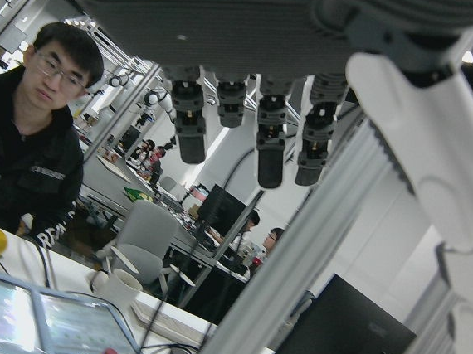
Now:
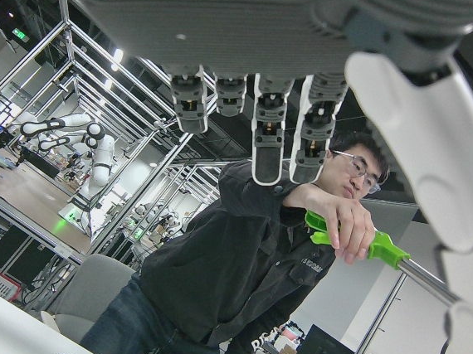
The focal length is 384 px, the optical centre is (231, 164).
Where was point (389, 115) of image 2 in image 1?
on the gripper
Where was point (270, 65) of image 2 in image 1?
on the gripper
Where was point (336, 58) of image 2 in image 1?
on the gripper
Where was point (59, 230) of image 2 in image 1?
out of view
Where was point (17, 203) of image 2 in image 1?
out of view
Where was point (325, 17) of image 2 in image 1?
on the gripper
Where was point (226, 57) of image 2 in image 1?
on the gripper
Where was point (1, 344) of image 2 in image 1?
out of view
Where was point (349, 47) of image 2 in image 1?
on the gripper
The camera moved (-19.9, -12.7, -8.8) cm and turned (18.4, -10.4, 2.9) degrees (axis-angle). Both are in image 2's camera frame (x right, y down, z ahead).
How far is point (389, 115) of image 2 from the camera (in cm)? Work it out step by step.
Same point in image 1: it moves with the camera, so can't triangulate
Estimated depth ≈ 8.2 cm
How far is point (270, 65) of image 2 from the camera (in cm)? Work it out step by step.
Same point in image 1: it moves with the camera, so can't triangulate
Estimated depth ≈ 10.3 cm
